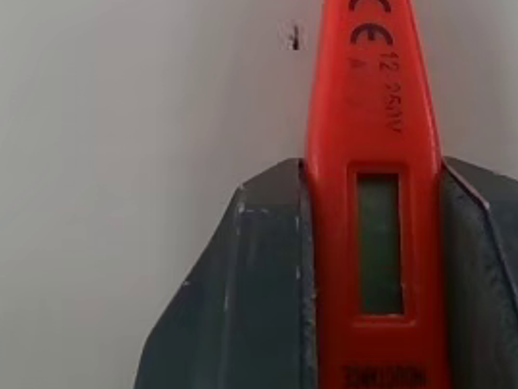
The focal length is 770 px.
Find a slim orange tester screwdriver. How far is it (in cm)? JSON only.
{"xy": [364, 66], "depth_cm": 9.5}
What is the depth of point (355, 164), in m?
0.089
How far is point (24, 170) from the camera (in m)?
0.099
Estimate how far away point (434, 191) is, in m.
0.089
